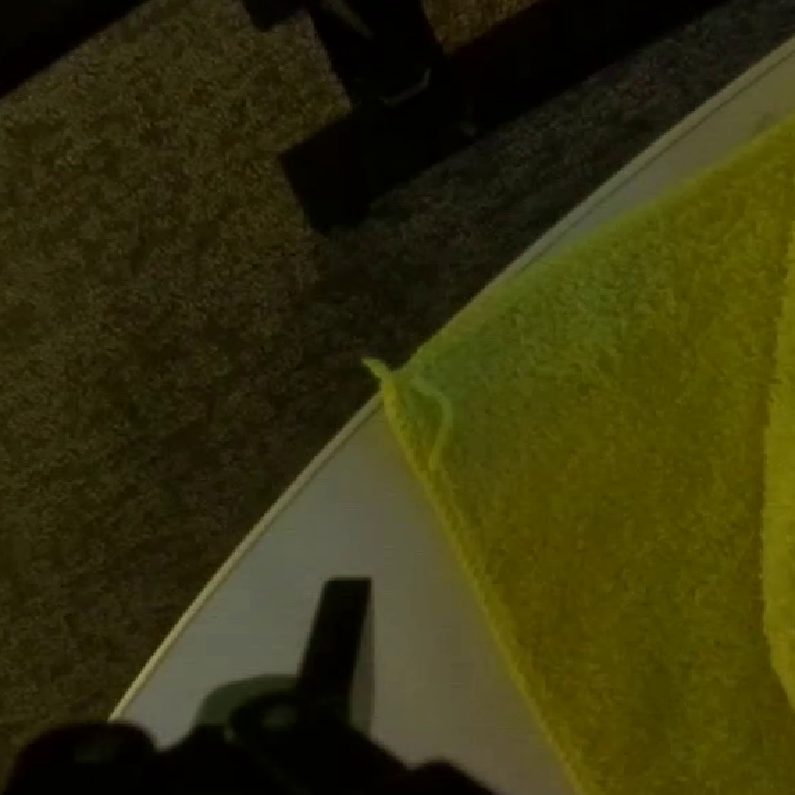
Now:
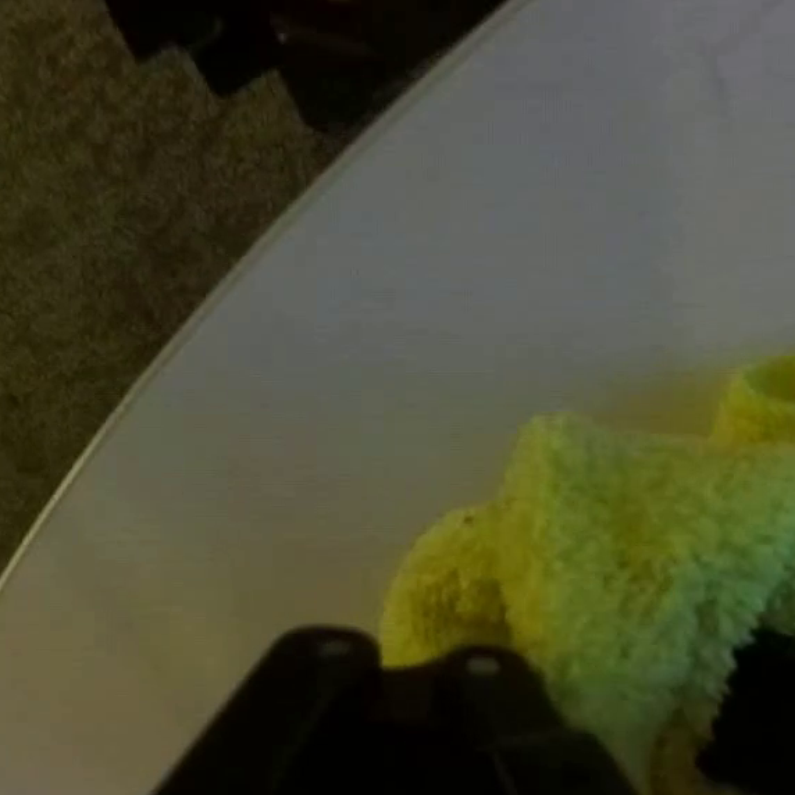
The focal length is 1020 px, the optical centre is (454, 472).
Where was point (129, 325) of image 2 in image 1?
[113, 423]
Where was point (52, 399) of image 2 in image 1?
[24, 498]
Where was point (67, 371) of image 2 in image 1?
[43, 470]
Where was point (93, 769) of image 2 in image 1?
out of view
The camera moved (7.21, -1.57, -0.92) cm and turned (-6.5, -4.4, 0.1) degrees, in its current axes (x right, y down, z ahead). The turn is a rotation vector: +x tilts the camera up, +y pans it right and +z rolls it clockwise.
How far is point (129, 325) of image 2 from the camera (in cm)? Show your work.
In image 1: (113, 423)
Lens distortion: small
With the camera's turn undone = (113, 423) rotated by (6.5, 4.4, -0.1) degrees = (195, 309)
Disparity in x = 195 − 129 = 66 px
Pixels from centre = 195 − 454 = -259 px
Depth = (focal length × move right − pixels from centre × move ahead) ÷ disparity = (1020 × 7.21 − (-259) × (-0.92)) ÷ 66 = (7354.2 − 238.28) ÷ 66 = 7115.92 ÷ 66 = 107.8 cm
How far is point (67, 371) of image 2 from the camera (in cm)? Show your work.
In image 1: (43, 470)
Lens distortion: small
With the camera's turn undone = (43, 470) rotated by (6.5, 4.4, -0.1) degrees = (129, 356)
Disparity in x = 129 − 67 = 62 px
Pixels from centre = 129 − 454 = -325 px
Depth = (focal length × move right − pixels from centre × move ahead) ÷ disparity = (1020 × 7.21 − (-325) × (-0.92)) ÷ 62 = (7354.2 − 299) ÷ 62 = 7055.2 ÷ 62 = 113.8 cm
